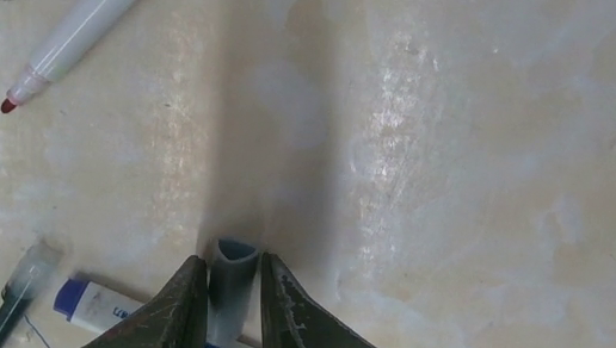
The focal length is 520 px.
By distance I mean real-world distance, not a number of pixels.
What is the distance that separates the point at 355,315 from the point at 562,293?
5.9 centimetres

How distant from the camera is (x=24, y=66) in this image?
0.125m

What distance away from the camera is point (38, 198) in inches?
5.50

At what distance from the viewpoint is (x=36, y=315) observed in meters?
0.155

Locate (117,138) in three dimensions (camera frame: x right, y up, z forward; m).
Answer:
(-0.051, 0.009, 0.134)

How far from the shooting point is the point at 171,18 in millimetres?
123

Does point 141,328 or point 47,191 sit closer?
point 141,328

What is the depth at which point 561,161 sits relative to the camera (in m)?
0.140

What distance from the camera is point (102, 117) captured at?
131 millimetres

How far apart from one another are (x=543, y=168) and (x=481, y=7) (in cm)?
4.5

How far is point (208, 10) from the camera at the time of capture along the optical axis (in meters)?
0.123

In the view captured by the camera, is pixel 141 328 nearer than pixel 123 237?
Yes

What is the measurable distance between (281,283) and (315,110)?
0.045 metres

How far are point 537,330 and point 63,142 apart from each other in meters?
0.148

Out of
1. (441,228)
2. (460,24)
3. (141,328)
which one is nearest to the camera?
(141,328)

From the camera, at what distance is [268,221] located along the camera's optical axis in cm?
14.4

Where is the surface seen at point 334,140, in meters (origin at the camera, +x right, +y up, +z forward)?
(0.006, 0.009, 0.136)

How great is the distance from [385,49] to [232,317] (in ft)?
0.279

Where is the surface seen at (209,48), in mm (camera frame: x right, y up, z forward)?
(-24, 31, 126)

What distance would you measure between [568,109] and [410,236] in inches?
1.98

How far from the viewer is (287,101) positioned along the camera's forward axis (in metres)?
0.132

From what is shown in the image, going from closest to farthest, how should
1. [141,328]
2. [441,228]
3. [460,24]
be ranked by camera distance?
[141,328]
[460,24]
[441,228]

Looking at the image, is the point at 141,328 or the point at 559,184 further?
the point at 559,184
